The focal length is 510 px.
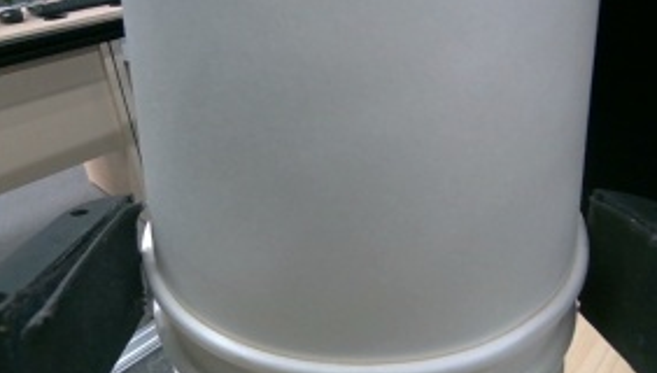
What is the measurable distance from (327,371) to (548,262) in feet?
0.11

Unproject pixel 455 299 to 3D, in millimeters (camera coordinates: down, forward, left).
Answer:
(13, 61, -15)

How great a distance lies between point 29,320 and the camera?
64 mm

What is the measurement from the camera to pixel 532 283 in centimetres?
6.6

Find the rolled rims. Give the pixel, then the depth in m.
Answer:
(364, 371), 0.062 m

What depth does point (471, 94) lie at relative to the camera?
52 mm

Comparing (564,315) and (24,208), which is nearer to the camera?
(564,315)

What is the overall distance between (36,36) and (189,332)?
1085mm

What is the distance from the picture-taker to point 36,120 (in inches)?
56.92

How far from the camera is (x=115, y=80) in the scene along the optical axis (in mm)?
1589

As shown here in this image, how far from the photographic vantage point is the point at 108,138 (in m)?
1.65

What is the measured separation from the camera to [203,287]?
0.07 m

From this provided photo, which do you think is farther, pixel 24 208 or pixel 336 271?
pixel 24 208

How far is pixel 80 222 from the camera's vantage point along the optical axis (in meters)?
0.08

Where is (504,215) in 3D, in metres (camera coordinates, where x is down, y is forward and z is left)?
(0.003, 0.059, -0.021)

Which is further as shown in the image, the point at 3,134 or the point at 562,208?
the point at 3,134
